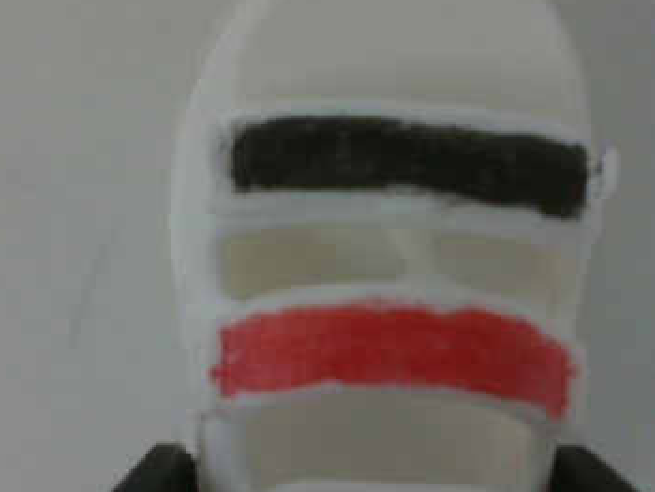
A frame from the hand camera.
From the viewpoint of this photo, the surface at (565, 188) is 9.2 cm away.
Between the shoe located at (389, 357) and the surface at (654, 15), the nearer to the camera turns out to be the shoe located at (389, 357).
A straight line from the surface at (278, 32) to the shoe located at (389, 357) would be 4.1 cm long.
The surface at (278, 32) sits 10.1 cm from the camera.
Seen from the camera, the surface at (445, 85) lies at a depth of 9.9 cm.
